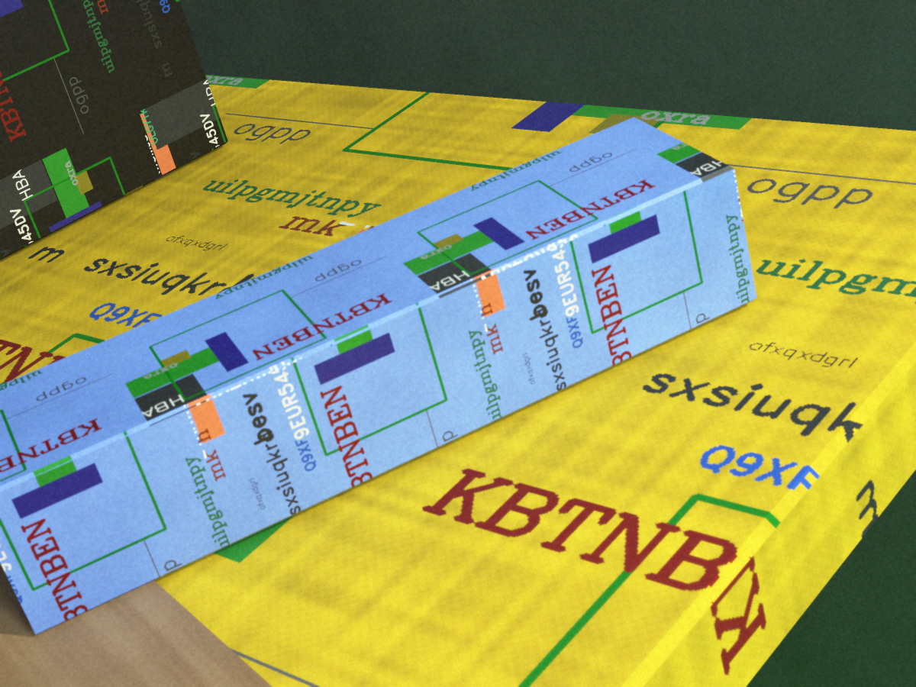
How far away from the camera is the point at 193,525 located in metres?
0.332

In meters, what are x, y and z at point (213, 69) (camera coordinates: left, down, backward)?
(0.119, -0.133, -0.776)

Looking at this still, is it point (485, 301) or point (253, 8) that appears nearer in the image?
point (485, 301)

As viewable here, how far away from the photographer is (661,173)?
359mm

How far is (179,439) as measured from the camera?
0.323 m

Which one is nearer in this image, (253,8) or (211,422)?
(211,422)

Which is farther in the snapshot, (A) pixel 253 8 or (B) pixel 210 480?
(A) pixel 253 8

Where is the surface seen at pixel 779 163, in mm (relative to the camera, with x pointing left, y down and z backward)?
(-87, -48, -431)

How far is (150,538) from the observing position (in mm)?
329

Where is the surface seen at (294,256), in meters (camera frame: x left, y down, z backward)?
(0.047, -0.025, -0.455)

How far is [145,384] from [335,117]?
22.7cm

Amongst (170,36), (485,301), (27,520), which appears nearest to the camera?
(27,520)

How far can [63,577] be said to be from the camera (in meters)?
0.324

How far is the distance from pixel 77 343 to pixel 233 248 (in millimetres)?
56

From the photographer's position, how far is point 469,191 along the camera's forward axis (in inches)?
14.77

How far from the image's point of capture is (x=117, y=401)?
329 mm

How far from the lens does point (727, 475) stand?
0.319 metres

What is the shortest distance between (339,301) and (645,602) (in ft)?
0.317

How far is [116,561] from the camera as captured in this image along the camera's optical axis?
327 millimetres

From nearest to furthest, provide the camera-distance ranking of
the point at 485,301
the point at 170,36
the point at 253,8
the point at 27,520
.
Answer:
the point at 27,520 → the point at 485,301 → the point at 170,36 → the point at 253,8

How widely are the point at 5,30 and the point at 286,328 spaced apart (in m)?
0.198

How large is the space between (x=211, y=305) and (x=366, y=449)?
4.9 centimetres

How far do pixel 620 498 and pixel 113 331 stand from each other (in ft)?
0.589
